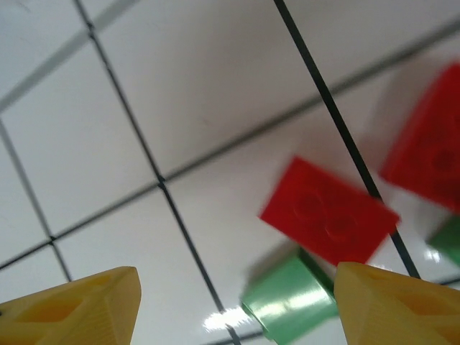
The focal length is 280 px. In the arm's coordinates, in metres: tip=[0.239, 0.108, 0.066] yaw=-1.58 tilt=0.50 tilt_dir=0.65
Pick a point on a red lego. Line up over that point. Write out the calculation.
Red lego: pixel (334, 219)
Spot straight below the gripper: (270, 232)
Offset right in the image ≈ 0.032 m
Offset up in the image ≈ 0.012 m
Image right, in the arm's axes = (cos(yaw), sin(yaw)) = (cos(-1.58), sin(-1.58)) = (-0.009, -1.000)
Image up, in the arm's axes = (-sin(yaw), cos(yaw)) = (1.000, -0.009)
Move = offset right × image right + offset up × image up = 0.032 × (-0.009, -1.000) + 0.012 × (1.000, -0.009) = (0.012, -0.032) m
New position = tip + move = (0.239, 0.108) + (0.012, -0.032) = (0.251, 0.076) m
Distance to move = √(0.012² + (-0.032)²) = 0.034 m
Already lined up (within 0.02 m)? 0.034 ≥ 0.02, so no
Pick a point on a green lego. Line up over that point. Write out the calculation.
Green lego: pixel (291, 300)
Spot straight below the gripper: (270, 232)
Offset right in the image ≈ 0.012 m
Offset up in the image ≈ -0.031 m
Image right, in the arm's axes = (cos(yaw), sin(yaw)) = (cos(-1.58), sin(-1.58)) = (-0.009, -1.000)
Image up, in the arm's axes = (-sin(yaw), cos(yaw)) = (1.000, -0.009)
Move = offset right × image right + offset up × image up = 0.012 × (-0.009, -1.000) + (-0.031) × (1.000, -0.009) = (-0.031, -0.012) m
New position = tip + move = (0.239, 0.108) + (-0.031, -0.012) = (0.208, 0.096) m
Distance to move = √((-0.031)² + (-0.012)²) = 0.033 m
Already lined up (within 0.02 m)? 0.033 ≥ 0.02, so no
